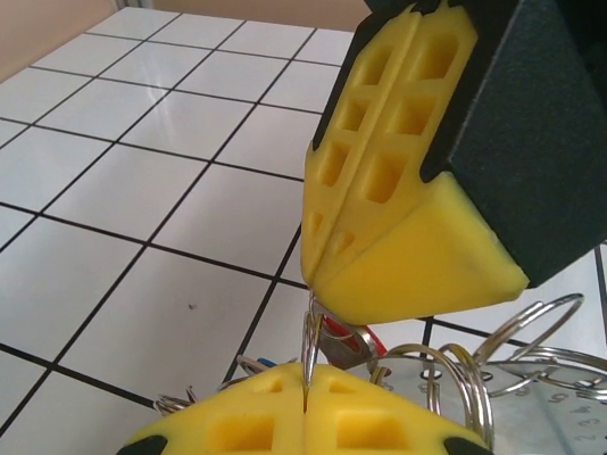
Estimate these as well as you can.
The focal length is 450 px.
<question>camera to the white tiles seen at (109,174) distance pls</question>
<answer>37.8 centimeters</answer>
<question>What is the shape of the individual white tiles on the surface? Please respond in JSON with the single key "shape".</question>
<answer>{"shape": "square"}</answer>
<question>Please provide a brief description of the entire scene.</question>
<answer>Two yellow gripper fingers with black mountings meet near the centre, with a thin piece of metal between their tips. Several metal loops and other small items lie behind the lower finger. The surface beyond is covered in white tiles separated by dark lines.</answer>
<question>how far away is the point at (601,127) from the camera in this shot</question>
<answer>8.2 centimeters</answer>
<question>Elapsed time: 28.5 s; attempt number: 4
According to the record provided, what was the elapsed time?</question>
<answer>28.5 s</answer>
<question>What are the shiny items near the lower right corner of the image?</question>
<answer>Metal rings</answer>
<question>Which sits in front relative to the camera, the point at (583,31) or the point at (224,163)?</question>
<answer>the point at (583,31)</answer>
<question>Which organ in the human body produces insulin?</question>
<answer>The pancreas</answer>
